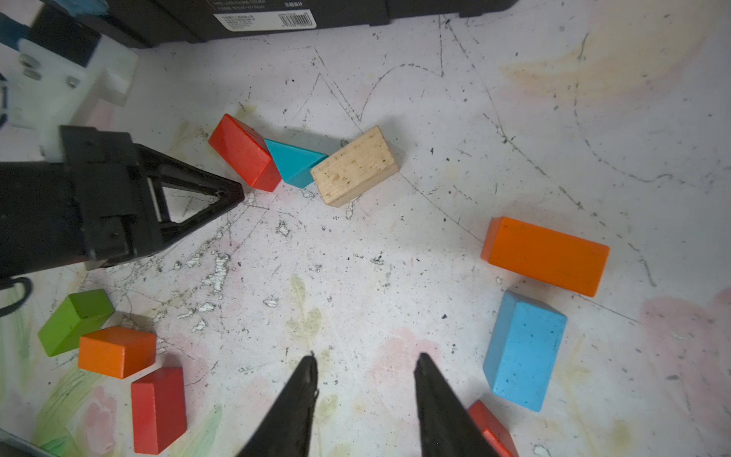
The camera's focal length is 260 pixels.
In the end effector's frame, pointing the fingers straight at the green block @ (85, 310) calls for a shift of 0.28 m left and 0.10 m down.
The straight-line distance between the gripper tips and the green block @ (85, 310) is 0.33 m.
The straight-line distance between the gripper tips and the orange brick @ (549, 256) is 0.13 m.
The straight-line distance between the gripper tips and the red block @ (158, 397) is 0.25 m.
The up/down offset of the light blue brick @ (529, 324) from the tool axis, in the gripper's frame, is 0.03 m down.
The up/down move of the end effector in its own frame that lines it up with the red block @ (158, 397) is 0.14 m down.
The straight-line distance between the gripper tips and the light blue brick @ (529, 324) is 0.12 m.
